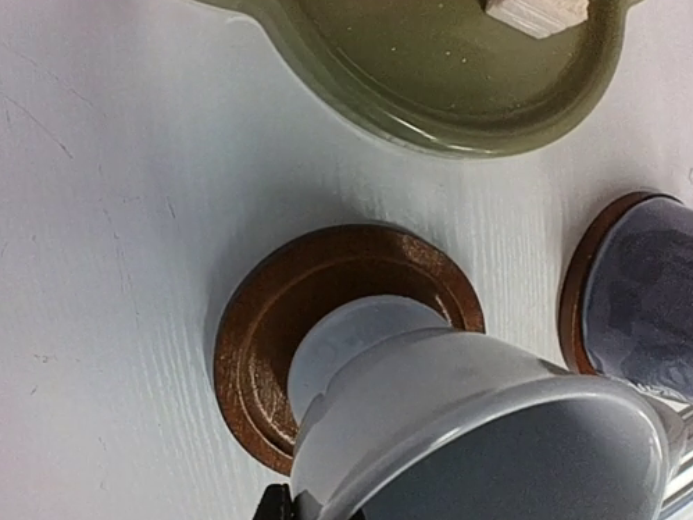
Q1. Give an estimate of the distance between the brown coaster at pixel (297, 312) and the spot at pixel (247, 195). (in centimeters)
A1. 4

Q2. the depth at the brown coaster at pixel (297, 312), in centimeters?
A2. 17

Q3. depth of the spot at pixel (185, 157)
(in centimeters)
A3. 15

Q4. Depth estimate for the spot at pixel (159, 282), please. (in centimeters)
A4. 16

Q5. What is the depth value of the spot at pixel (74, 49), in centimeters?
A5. 14

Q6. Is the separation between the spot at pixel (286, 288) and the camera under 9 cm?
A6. no

